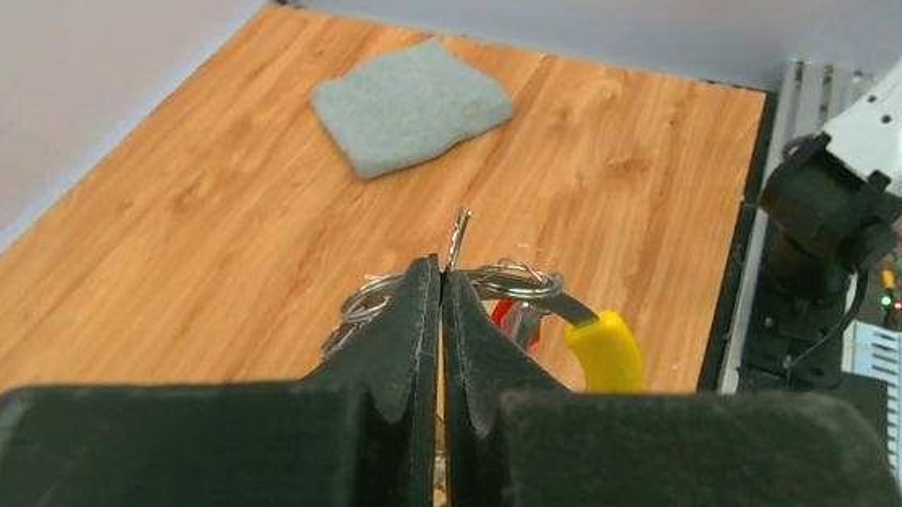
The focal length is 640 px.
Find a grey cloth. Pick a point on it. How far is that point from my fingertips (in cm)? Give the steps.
Where the fingertips would meet: pixel (440, 280), depth ≈ 14.9 cm
Grey cloth: pixel (413, 101), depth ≈ 73.7 cm
Forward = object depth − fingertip depth = 73.7 − 14.9 = 58.8 cm
Right of the fingertips ≈ -3.4 cm
Down from the fingertips ≈ -13.4 cm
Distance = √(forward² + right² + down²) = √(58.8² + (-3.4)² + (-13.4)²) = 60.4 cm
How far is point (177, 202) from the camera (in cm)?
70.4
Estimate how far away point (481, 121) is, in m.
0.712
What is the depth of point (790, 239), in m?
0.498
